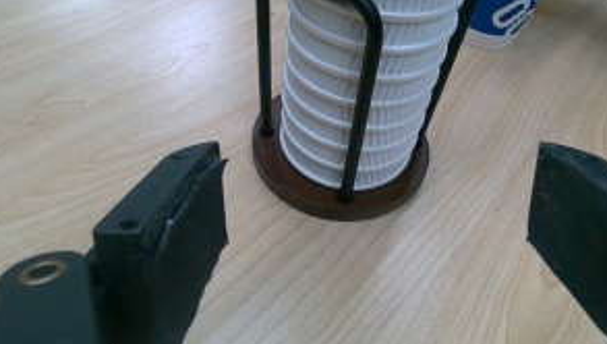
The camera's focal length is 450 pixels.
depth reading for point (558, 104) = 13.0 inches
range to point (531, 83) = 13.6 inches
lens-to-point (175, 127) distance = 11.1 inches
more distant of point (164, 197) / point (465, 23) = point (465, 23)
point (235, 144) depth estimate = 10.9 inches
